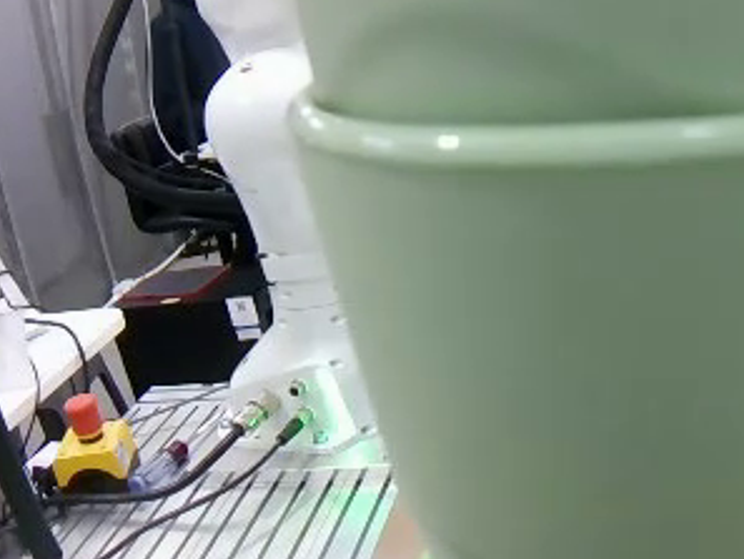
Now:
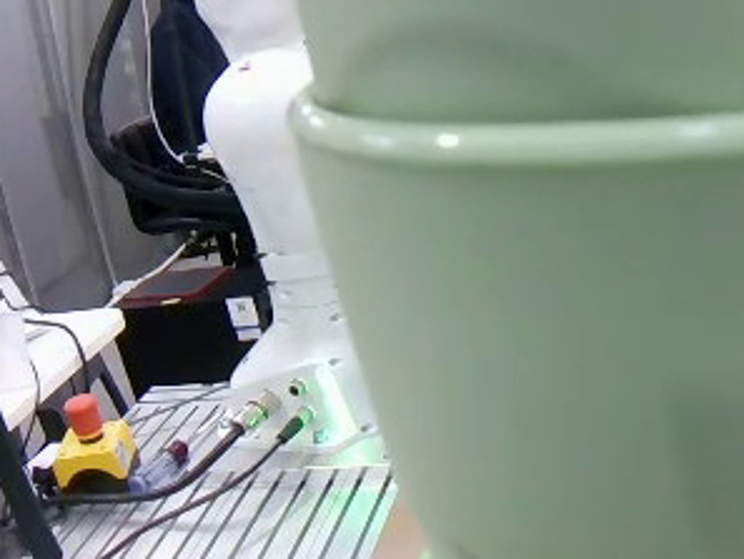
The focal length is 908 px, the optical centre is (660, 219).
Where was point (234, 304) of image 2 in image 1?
[233, 304]
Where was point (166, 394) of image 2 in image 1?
[166, 394]
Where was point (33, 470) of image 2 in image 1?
[33, 469]
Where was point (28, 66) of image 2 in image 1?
[29, 65]
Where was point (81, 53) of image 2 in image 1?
[82, 52]
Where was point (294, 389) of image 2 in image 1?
[294, 390]
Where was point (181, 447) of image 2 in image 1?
[181, 447]
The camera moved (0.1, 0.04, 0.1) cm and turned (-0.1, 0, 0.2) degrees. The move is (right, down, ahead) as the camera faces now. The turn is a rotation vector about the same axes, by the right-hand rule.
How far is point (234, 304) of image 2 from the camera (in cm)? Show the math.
In image 1: (233, 304)
Lens distortion: too large to triangulate
Depth ~ 224.2 cm
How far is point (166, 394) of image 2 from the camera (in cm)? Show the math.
In image 1: (166, 394)
Lens distortion: too large to triangulate
Depth ~ 100.4 cm
